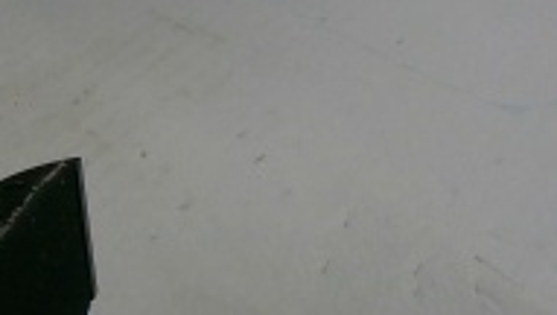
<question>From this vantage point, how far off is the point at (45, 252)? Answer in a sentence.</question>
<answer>The picture puts the point at (45, 252) at a depth of 8.4 centimeters.</answer>
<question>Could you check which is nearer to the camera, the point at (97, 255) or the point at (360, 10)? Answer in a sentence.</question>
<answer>Between the point at (97, 255) and the point at (360, 10), the one that comes first in depth is the point at (97, 255).</answer>
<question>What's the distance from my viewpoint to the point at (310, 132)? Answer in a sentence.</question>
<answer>Relative to the camera, the point at (310, 132) sits at a depth of 23.9 centimeters.</answer>
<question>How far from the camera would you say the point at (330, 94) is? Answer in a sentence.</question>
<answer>The camera is separated from the point at (330, 94) by 25.2 centimeters.</answer>
